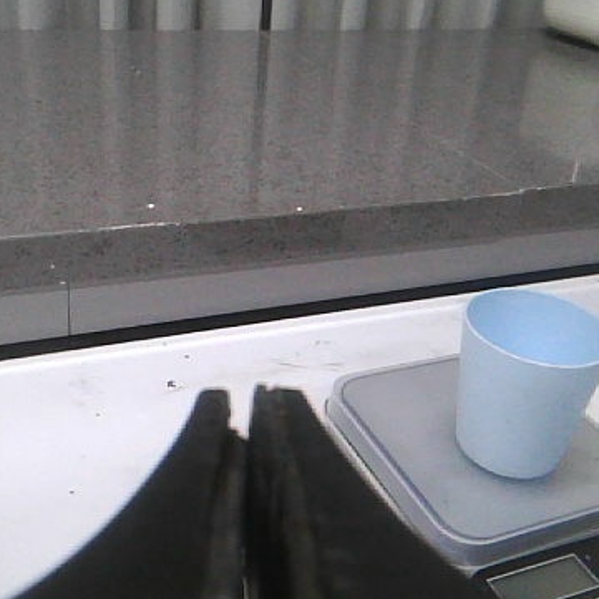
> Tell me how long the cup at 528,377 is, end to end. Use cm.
Estimated 10.1 cm.
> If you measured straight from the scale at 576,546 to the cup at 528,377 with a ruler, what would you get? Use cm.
Just about 9.9 cm.
